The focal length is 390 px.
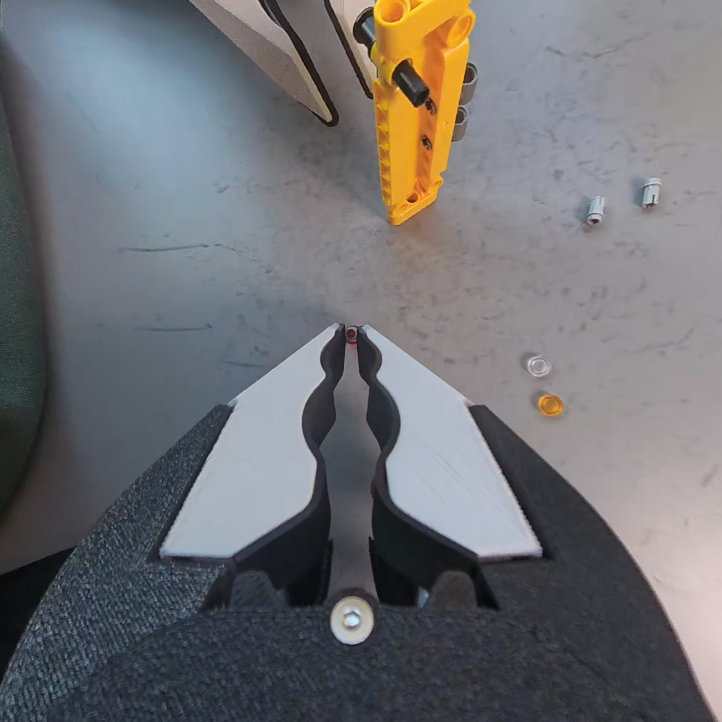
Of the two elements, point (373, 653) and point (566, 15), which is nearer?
point (373, 653)

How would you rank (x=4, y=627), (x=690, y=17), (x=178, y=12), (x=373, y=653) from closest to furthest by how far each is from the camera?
(x=373, y=653) → (x=4, y=627) → (x=690, y=17) → (x=178, y=12)

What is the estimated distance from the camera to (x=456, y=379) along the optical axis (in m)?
0.157

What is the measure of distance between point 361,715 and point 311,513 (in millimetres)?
31

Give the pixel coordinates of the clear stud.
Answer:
[538, 365]

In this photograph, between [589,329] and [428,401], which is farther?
[589,329]

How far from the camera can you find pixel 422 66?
102 mm

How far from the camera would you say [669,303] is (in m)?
0.152

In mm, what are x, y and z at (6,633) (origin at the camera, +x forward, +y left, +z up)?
(141, 131, -101)

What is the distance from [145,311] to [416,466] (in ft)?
0.495

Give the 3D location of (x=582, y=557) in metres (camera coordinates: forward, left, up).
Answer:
(0.063, -0.036, -0.032)

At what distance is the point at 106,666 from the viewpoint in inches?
1.82

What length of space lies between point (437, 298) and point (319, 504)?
0.112 metres

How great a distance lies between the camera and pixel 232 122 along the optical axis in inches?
7.16

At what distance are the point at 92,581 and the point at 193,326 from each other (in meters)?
0.127

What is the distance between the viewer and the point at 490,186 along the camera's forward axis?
0.165 meters

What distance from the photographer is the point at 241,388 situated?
16.5 centimetres

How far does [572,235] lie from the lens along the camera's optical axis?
0.159 metres
